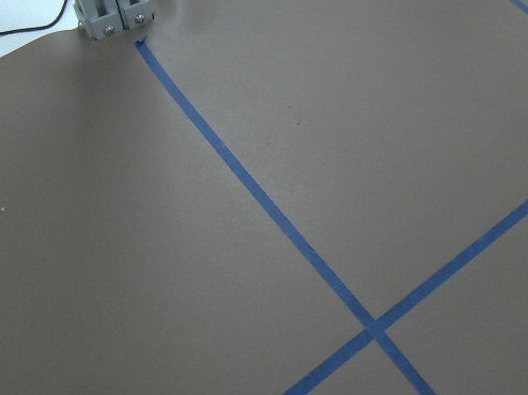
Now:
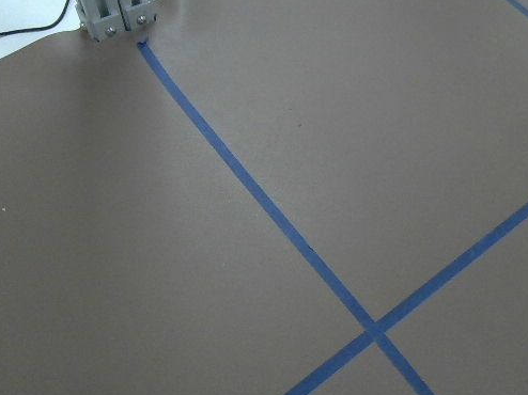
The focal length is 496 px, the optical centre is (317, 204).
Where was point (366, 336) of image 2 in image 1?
[365, 334]
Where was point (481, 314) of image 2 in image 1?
[481, 312]
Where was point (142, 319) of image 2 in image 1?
[141, 318]
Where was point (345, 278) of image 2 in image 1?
[345, 276]
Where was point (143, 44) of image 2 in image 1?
[141, 43]
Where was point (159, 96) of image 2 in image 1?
[158, 95]
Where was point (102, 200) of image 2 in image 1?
[100, 199]
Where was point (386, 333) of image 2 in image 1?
[386, 331]
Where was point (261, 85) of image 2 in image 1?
[260, 84]
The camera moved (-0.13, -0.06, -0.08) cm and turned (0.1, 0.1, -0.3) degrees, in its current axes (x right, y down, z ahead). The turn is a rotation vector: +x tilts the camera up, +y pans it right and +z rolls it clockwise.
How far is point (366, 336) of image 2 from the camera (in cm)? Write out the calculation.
Match in image 1: (365, 334)
Lens distortion: small
Without the rotation = (365, 334) rotated by (-0.1, -0.1, 0.3) degrees = (363, 335)
Parallax in x = 363 - 366 = -3 px, too small to triangulate
Depth ≈ 36.5 cm
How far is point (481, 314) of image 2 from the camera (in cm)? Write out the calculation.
Match in image 1: (481, 312)
Lens distortion: small
Without the rotation = (481, 312) rotated by (-0.1, -0.1, 0.3) degrees = (480, 314)
Parallax in x = 480 - 481 = -1 px, too small to triangulate
Depth ≈ 38.3 cm
